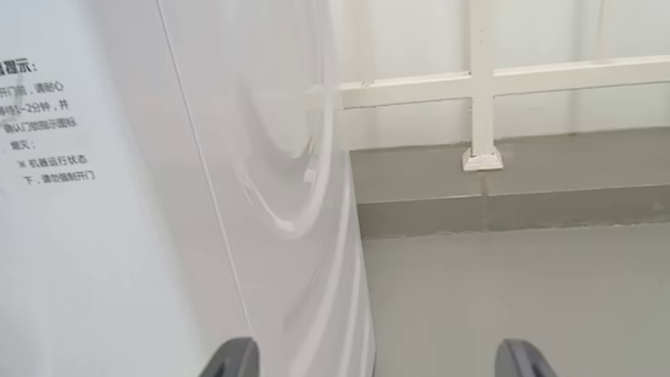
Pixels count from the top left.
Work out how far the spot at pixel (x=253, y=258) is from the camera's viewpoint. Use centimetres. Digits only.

34

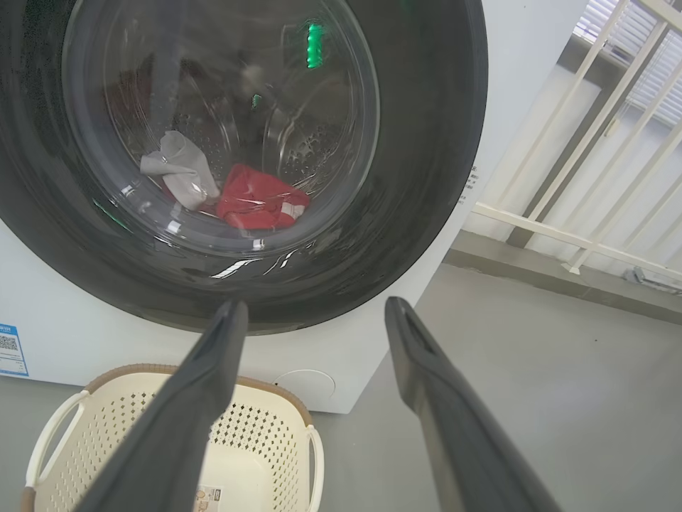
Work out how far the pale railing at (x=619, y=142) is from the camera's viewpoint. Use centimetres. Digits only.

150

